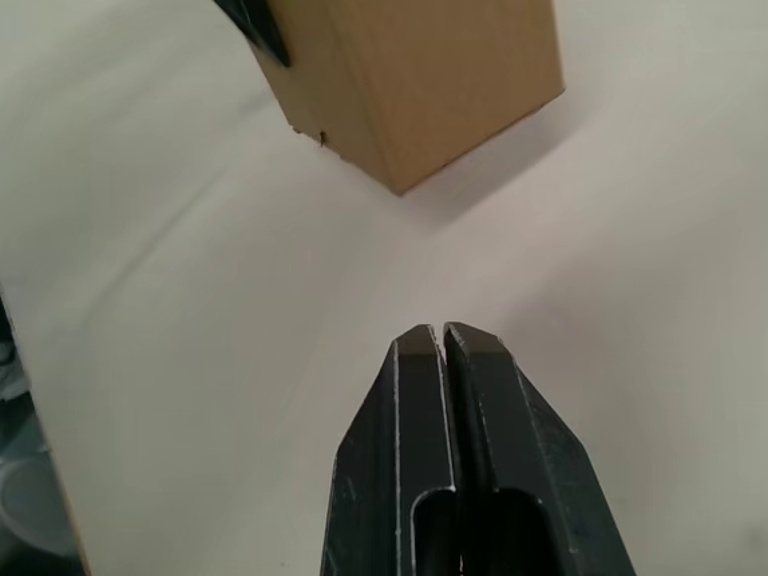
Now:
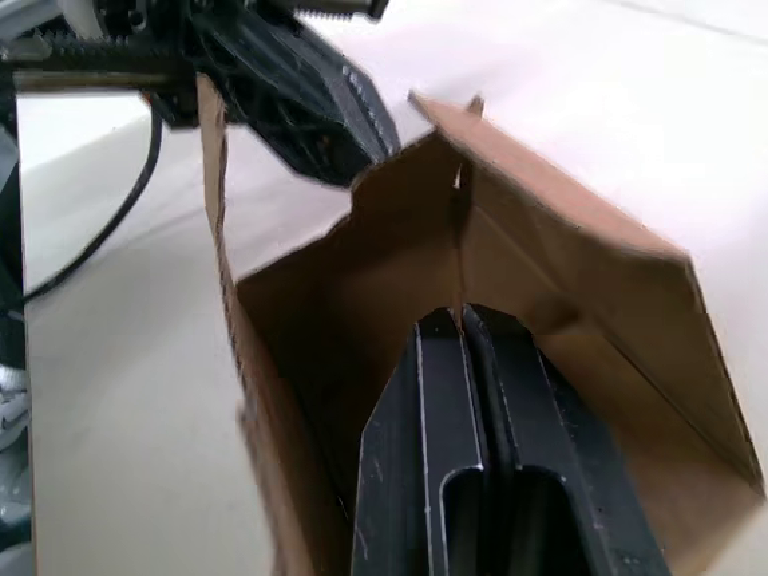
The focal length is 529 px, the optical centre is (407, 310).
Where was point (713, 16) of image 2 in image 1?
out of view
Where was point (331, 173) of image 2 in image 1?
moved
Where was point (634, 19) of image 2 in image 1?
out of view
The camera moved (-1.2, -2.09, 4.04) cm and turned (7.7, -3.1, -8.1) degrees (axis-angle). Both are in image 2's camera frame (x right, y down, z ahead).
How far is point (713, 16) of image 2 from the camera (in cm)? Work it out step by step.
In image 1: out of view, so can't triangulate
Depth by eye: about 24.8 cm
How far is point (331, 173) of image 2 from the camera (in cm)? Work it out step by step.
In image 1: it moved, so can't triangulate
Depth by eye: about 13.3 cm
